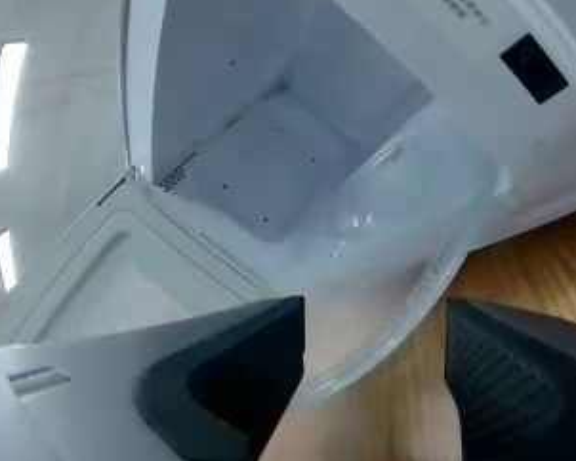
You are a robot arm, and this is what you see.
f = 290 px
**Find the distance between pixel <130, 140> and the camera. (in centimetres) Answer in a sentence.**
The range from the camera to pixel <130, 140> is 25.7 cm.

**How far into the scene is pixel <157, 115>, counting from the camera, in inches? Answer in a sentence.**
Relative to the camera, pixel <157, 115> sits at a depth of 8.2 in.

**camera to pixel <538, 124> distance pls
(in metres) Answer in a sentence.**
From where the picture was taken, pixel <538, 124> is about 0.066 m away.

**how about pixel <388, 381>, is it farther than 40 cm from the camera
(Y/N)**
N

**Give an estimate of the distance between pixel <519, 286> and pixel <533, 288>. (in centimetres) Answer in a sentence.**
The distance from pixel <519, 286> to pixel <533, 288> is 0.8 cm.

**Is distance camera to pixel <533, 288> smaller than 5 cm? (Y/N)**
N

